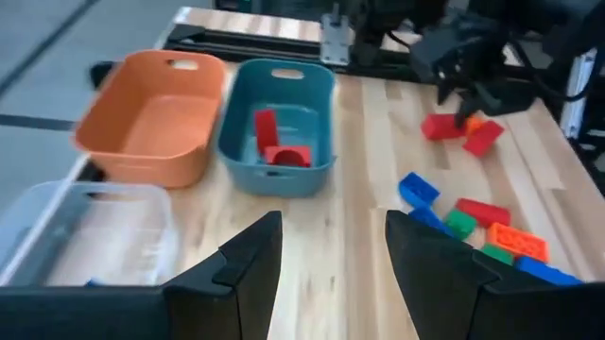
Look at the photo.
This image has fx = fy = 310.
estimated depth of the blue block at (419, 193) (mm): 409
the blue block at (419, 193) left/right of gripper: right
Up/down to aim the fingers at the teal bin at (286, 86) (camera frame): up
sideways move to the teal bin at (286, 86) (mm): 41 left
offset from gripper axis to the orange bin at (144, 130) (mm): 252 left and 41 down
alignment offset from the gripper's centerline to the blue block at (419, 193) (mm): 141 right and 109 down
